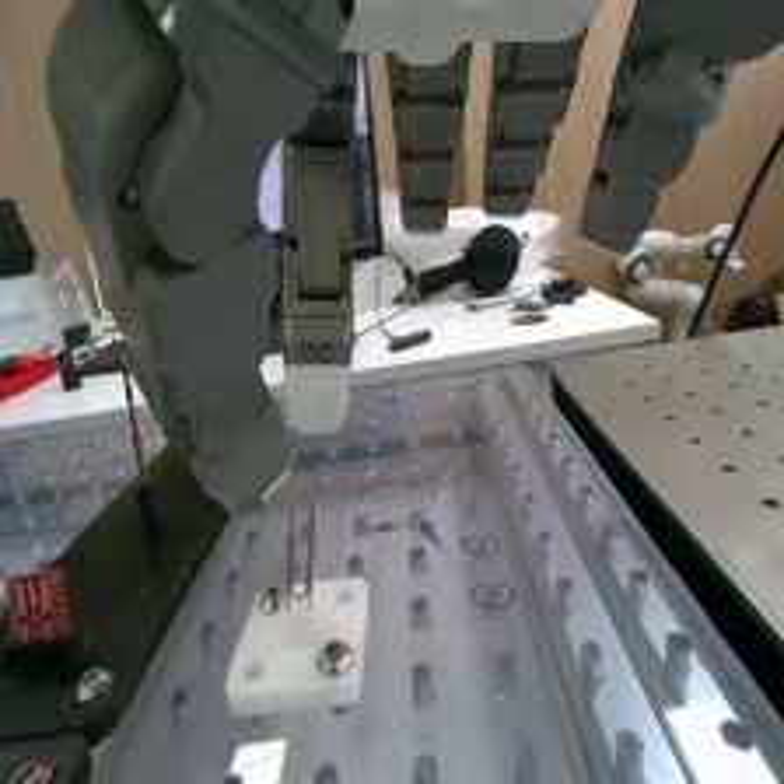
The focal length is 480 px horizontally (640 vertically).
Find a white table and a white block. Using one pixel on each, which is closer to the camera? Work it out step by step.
White table: pixel (460, 337), depth ≈ 70.8 cm
White block: pixel (281, 677), depth ≈ 13.8 cm
Depths: 13.8 < 70.8
Closer to the camera: white block
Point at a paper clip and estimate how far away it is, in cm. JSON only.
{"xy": [302, 558], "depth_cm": 19.6}
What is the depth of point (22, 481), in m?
0.318
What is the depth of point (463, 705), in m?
0.131
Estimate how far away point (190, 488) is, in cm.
24.9
